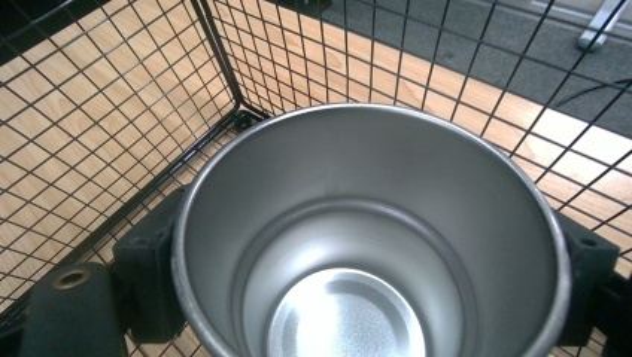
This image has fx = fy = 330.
### What's the depth of the point at (x=112, y=87) in this frame in m?
Approx. 0.290 m.

### What's the depth of the point at (x=191, y=155) in this frame in m?
Approx. 0.230 m.

### What's the depth of the point at (x=270, y=31) in this frame in m?
Approx. 0.301 m.

### What's the depth of the point at (x=231, y=127) in this frame in m?
Approx. 0.241 m.

### What's the depth of the point at (x=531, y=66) in this frame in m?
Approx. 1.059 m.

